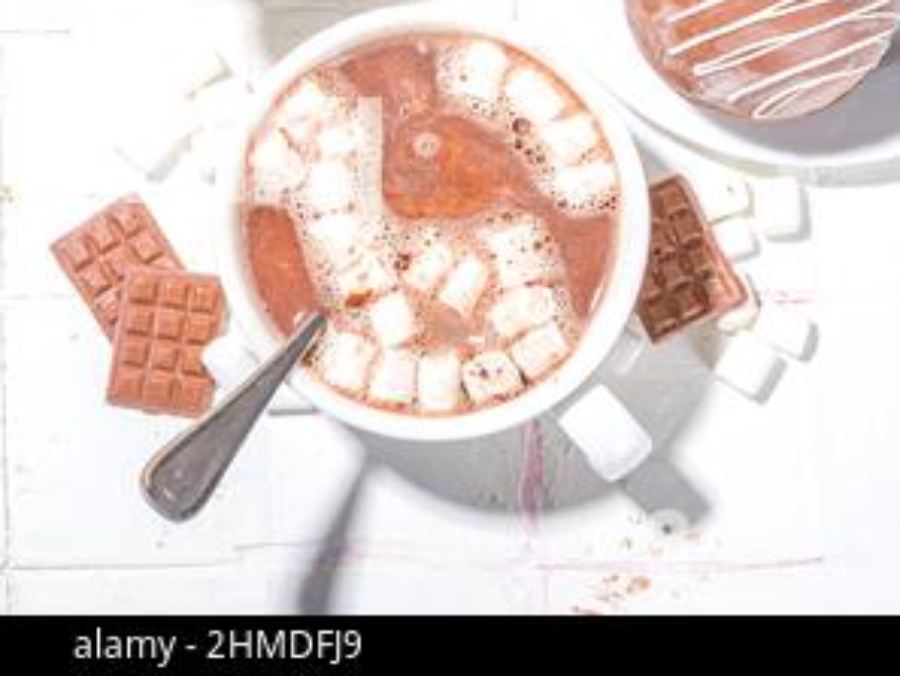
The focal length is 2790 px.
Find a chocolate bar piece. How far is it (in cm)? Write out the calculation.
Pixel: (683, 265)
Edges: (677, 180), (689, 325)
Apparent span = sqrt((689 - 677)**2 + (325 - 180)**2) = 145 px
True span ~ 4.0 cm
Distance from the camera = focal length * true span / apparent span = 2790 * 4.0 / 145 = 77.0 cm
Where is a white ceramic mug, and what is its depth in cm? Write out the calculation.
Pixel: (595, 344)
Edges: (268, 77), (650, 447)
Apparent span = sqrt((650 - 268)**2 + (447 - 77)**2) = 532 px
True span ~ 13.8 cm
Distance from the camera = focal length * true span / apparent span = 2790 * 13.8 / 532 = 72.4 cm
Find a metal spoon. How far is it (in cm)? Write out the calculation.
Pixel: (222, 435)
Edges: (156, 507), (322, 313)
Apparent span = sqrt((322 - 156)**2 + (507 - 313)**2) = 255 px
True span ~ 6.6 cm
Distance from the camera = focal length * true span / apparent span = 2790 * 6.6 / 255 = 72.2 cm
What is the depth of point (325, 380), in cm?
73.2
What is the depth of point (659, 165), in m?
0.770
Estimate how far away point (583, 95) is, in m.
0.729
